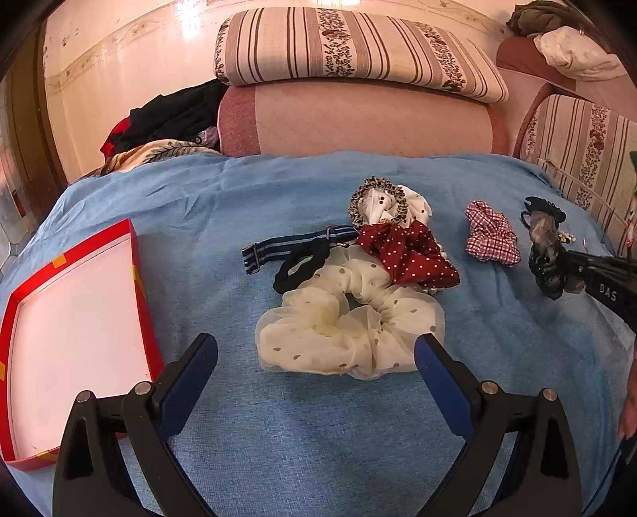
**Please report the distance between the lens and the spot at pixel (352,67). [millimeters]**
371 millimeters.

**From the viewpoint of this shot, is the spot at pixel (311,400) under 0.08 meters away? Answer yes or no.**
No.

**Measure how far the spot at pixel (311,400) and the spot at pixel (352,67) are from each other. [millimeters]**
547 millimeters.

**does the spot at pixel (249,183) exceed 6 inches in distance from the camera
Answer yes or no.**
Yes.

